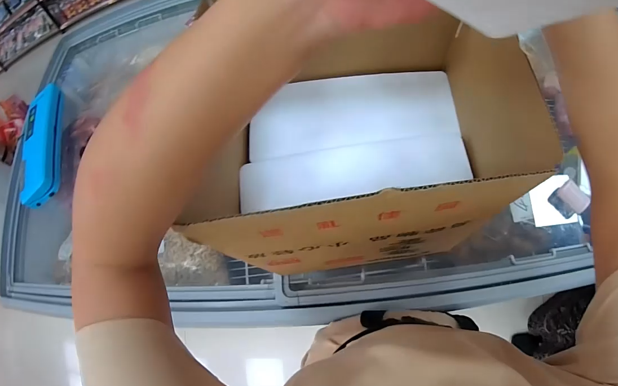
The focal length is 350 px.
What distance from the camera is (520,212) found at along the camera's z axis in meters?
0.682

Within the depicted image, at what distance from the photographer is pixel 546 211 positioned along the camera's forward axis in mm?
657

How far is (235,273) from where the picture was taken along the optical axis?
853mm

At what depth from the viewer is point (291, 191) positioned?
1.362 ft

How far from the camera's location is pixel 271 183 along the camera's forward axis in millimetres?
427

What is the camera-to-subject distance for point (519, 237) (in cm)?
68.2

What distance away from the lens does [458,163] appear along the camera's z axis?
0.403 m

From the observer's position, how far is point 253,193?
426mm
